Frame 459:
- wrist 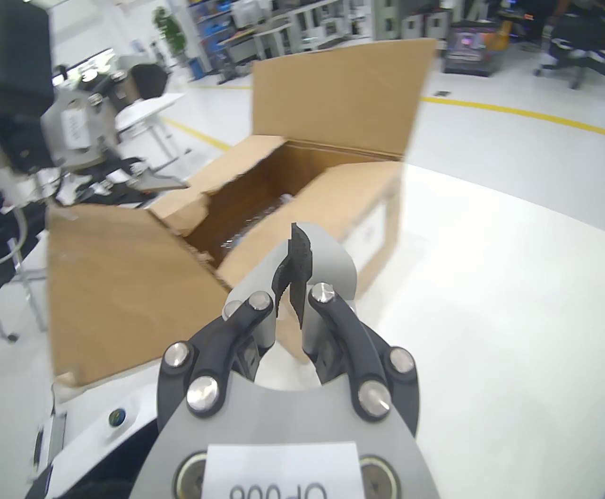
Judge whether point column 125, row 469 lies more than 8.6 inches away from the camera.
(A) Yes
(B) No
(A)
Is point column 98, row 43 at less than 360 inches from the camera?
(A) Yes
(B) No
(A)
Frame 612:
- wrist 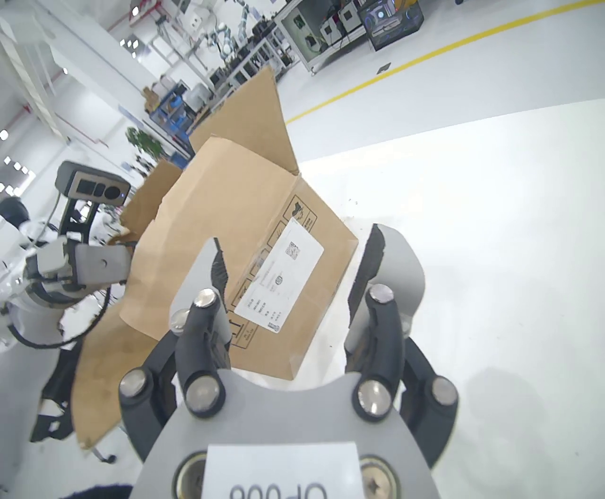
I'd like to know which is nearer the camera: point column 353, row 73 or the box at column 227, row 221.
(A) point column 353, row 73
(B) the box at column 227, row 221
(B)
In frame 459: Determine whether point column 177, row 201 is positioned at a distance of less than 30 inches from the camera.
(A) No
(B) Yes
(B)
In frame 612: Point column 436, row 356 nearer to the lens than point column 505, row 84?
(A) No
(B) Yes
(B)
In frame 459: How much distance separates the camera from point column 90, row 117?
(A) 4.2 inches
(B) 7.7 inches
(B)
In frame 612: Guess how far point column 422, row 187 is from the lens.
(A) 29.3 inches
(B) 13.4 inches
(B)
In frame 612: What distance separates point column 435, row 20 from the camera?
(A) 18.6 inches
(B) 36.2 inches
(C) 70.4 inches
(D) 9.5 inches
(C)
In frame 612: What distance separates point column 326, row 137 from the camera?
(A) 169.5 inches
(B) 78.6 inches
(B)
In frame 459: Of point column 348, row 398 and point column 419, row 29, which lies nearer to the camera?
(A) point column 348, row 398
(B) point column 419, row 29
(A)
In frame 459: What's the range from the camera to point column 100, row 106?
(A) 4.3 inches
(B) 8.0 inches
(B)
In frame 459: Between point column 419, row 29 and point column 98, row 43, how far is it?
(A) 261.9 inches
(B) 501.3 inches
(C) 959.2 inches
(A)
